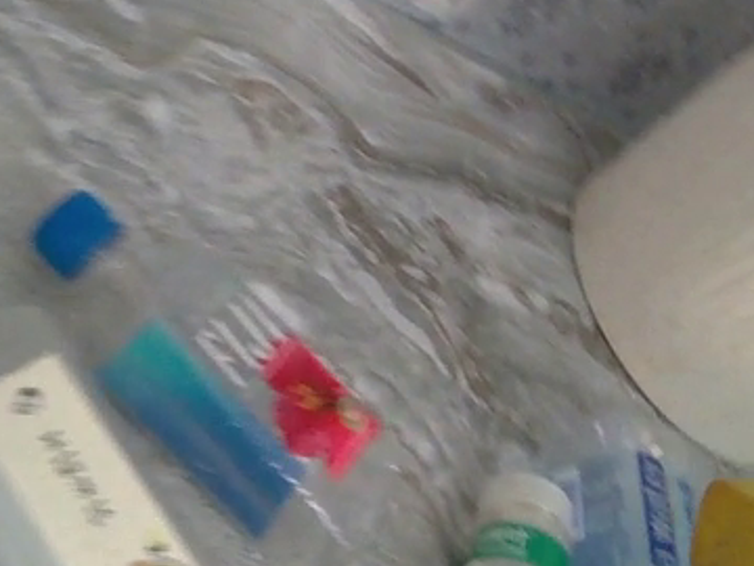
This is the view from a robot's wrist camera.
### Would you say the blue-labelled bottle at [644, 548] is farther from the viewer than the white-capped bottle at [7, 497], or closer to the viewer?
farther

### From what you can see on screen, is the white-capped bottle at [7, 497] up or down from the blue-capped bottle at [183, 390]?
down

### If the robot picked up the blue-capped bottle at [183, 390], which way would it have to carry it in the image to reach the blue-labelled bottle at [644, 548], down or up?
down

### In terms of horizontal position, does the gripper sit left of the blue-capped bottle at [183, 390]?
no

### Tell me whether the white-capped bottle at [7, 497] is left or right of the blue-capped bottle at [183, 390] in the image.
left

### Could you check if the blue-labelled bottle at [644, 548] is to the left or right of the white-capped bottle at [7, 497] in this image?
right

